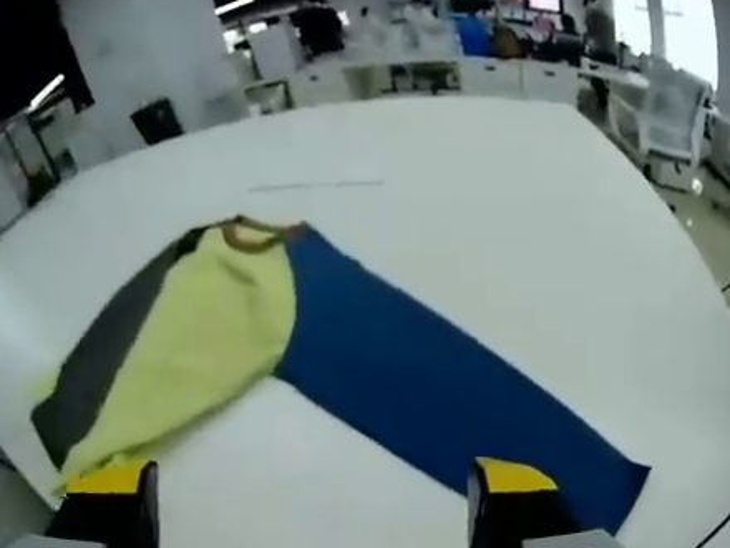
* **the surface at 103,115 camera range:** 97 inches
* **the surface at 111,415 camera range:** 10 inches
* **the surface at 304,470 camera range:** 8 inches
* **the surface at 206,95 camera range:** 99 inches
